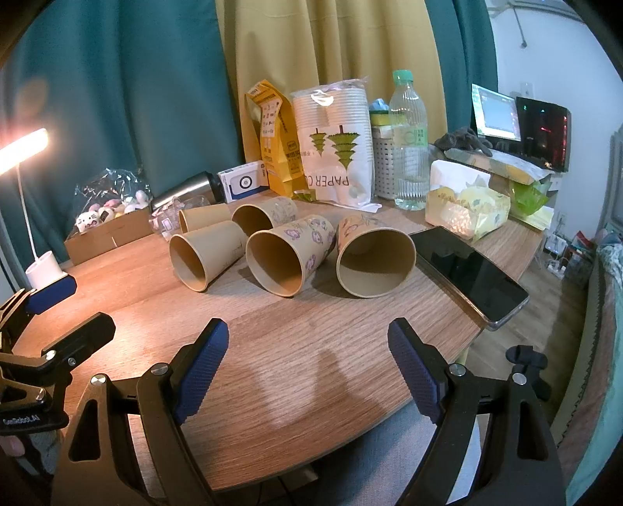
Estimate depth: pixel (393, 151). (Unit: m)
Approximately 0.352 metres
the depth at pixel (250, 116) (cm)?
Approximately 49.4 centimetres
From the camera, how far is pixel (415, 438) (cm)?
Approximately 11.4 centimetres
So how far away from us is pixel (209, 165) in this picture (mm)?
Approximately 529 millimetres
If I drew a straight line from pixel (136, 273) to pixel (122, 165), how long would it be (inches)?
Approximately 13.2 inches
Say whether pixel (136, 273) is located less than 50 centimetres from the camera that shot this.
Yes
